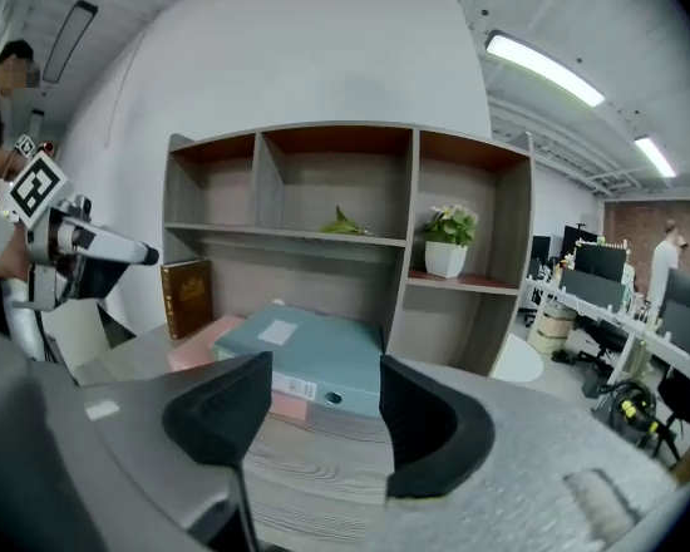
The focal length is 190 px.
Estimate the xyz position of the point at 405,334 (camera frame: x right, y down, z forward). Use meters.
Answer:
(0.167, 0.159, 0.503)

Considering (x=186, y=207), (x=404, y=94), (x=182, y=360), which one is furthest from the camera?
(x=186, y=207)

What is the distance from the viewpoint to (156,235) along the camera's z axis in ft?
1.773

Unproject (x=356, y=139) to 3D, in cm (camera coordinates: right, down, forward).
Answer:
(3.0, -28.2, 34.2)

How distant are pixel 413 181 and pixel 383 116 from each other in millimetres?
254

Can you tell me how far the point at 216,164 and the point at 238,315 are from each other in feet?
1.612

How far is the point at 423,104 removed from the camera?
367 mm

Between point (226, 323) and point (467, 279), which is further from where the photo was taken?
point (226, 323)

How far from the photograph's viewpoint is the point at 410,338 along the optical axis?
504 millimetres

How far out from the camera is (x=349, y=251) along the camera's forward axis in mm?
458

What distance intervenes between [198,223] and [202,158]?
0.743 ft

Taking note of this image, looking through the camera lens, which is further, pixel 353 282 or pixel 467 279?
pixel 353 282

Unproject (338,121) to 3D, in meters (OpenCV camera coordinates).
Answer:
(-0.007, -0.283, 0.285)

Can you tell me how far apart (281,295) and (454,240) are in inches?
17.78

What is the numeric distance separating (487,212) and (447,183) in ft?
0.417

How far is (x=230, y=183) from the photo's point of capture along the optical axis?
0.462 meters

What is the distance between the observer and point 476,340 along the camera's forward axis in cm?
44.3

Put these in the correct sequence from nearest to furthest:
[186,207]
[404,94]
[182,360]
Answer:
1. [182,360]
2. [404,94]
3. [186,207]

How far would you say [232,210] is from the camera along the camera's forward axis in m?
0.479

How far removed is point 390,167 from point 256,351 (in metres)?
0.496

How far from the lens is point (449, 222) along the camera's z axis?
12.84 inches

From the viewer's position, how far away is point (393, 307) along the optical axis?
375 millimetres

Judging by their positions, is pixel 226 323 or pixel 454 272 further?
pixel 226 323
